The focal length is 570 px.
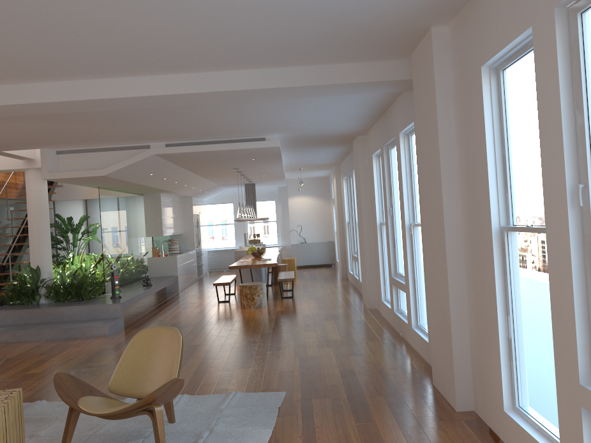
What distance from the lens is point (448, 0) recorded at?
3.60 metres

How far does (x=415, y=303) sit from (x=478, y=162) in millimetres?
2818

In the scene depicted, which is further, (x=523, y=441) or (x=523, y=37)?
(x=523, y=441)

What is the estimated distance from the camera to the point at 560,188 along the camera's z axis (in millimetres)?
2575

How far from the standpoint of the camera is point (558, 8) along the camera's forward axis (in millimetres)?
2512

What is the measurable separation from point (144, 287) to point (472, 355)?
7.73 metres

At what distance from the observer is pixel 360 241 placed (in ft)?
30.4

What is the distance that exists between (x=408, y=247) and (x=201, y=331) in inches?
129

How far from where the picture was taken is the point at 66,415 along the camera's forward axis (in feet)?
14.9

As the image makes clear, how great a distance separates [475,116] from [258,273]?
9867 mm

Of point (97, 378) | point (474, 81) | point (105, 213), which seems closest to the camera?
point (474, 81)

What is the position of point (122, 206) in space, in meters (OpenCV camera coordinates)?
(-3.45, -0.29, 11.26)

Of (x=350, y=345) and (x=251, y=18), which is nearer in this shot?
(x=251, y=18)

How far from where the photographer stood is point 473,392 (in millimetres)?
4087

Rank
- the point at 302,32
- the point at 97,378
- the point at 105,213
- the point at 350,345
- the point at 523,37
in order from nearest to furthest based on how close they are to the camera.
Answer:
the point at 523,37, the point at 302,32, the point at 97,378, the point at 350,345, the point at 105,213

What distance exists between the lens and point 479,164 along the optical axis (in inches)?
143

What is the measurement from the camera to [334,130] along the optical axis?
809cm

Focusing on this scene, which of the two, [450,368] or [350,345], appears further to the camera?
[350,345]

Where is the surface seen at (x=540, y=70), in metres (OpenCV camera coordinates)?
(1.17, -0.72, 2.69)

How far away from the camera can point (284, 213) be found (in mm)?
17917

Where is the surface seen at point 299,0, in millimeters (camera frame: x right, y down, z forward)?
(21, -1349, 3434)

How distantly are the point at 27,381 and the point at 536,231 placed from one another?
509 cm

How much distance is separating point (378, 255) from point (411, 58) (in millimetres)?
3920
